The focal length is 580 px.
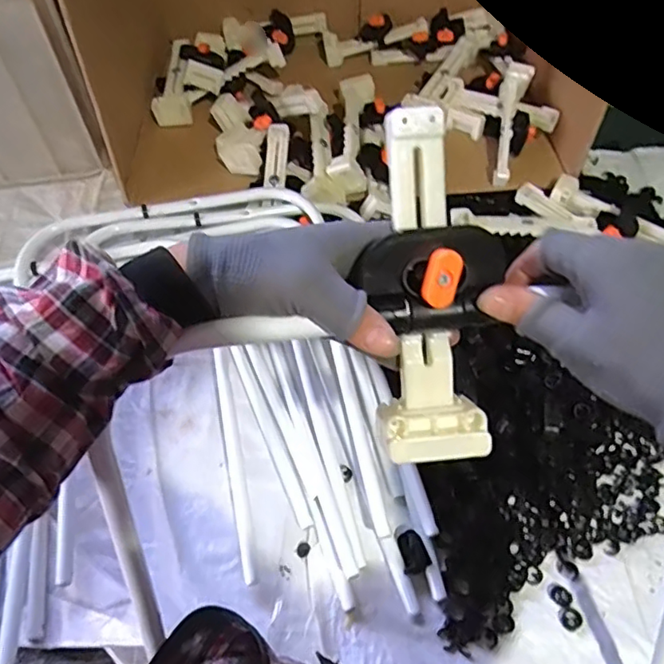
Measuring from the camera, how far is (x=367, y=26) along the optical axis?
1136 mm

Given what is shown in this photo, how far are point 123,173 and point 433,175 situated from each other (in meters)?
0.701

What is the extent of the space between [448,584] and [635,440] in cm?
28.2

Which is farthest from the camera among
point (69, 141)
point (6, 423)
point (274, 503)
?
point (69, 141)

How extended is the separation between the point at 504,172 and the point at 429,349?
25.44 inches

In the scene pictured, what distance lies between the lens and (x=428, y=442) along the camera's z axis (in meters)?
0.335

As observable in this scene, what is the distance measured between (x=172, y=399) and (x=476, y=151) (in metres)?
0.651

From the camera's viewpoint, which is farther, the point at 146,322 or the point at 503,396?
the point at 503,396

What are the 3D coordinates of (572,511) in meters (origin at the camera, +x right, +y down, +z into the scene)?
(0.268, 0.199, 0.646)

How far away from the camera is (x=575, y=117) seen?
911 millimetres

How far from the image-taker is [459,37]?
114.1cm

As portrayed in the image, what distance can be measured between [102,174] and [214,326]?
773 millimetres

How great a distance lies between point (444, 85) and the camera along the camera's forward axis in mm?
1017

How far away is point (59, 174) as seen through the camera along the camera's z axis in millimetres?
967

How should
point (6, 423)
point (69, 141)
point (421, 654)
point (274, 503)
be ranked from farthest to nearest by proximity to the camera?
point (69, 141)
point (274, 503)
point (421, 654)
point (6, 423)

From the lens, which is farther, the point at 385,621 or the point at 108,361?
the point at 385,621

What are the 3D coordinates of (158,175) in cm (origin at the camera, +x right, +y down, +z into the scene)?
(-32.4, -29.1, 108.2)

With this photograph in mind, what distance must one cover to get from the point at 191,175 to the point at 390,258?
0.896m

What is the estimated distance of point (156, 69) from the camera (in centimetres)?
106.5

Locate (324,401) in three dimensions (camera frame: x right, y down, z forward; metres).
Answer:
(-0.009, 0.083, 0.694)

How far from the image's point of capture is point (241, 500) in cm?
64.1

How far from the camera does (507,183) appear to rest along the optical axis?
900mm

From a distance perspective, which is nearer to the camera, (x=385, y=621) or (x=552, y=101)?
(x=385, y=621)
